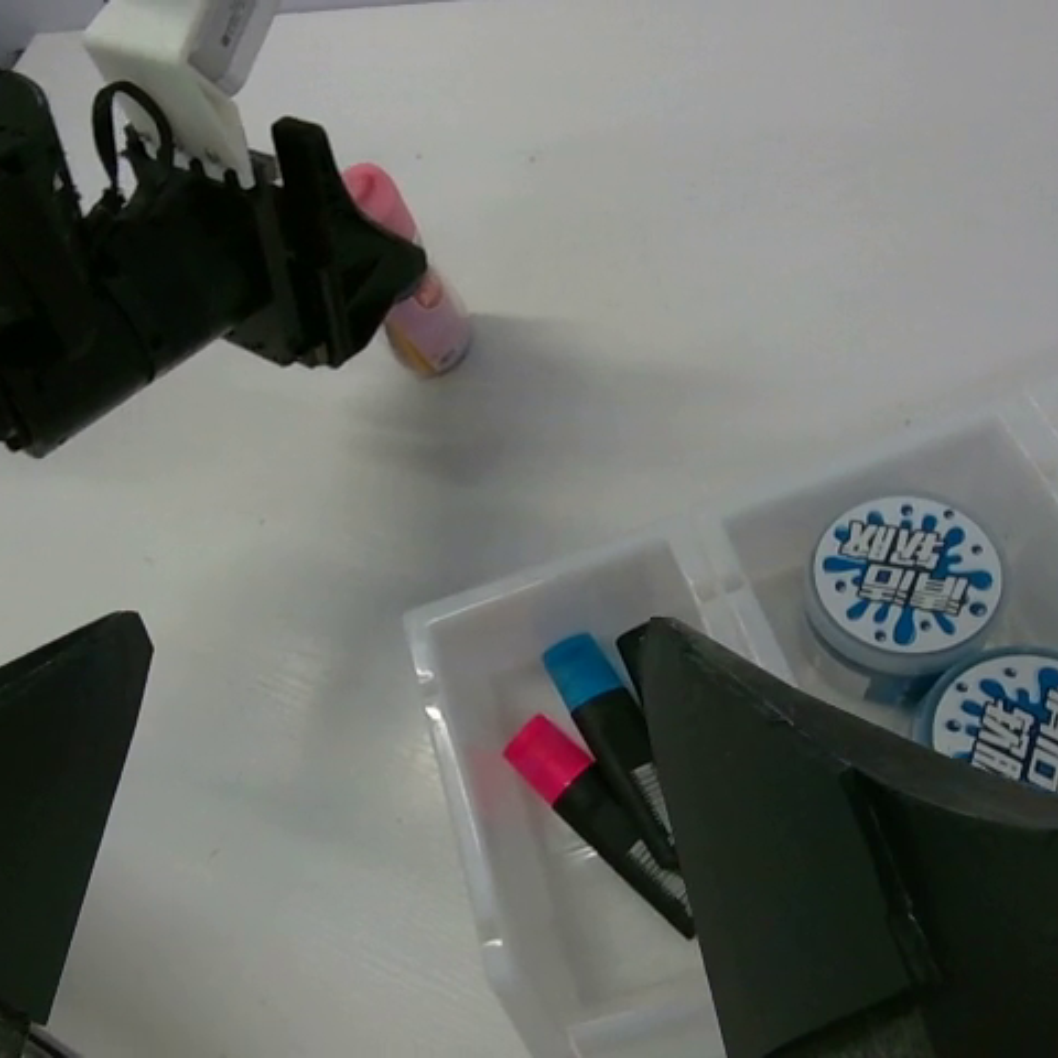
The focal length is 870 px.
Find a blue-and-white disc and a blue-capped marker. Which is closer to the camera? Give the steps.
Blue-and-white disc: at (904, 594), depth ≈ 29.4 cm
Blue-capped marker: at (607, 715), depth ≈ 36.4 cm
Depths: 29.4 < 36.4
Closer: blue-and-white disc
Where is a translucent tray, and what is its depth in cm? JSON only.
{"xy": [591, 979], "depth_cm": 34.4}
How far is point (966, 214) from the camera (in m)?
0.420
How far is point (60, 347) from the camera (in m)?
0.279
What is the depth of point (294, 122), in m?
0.306
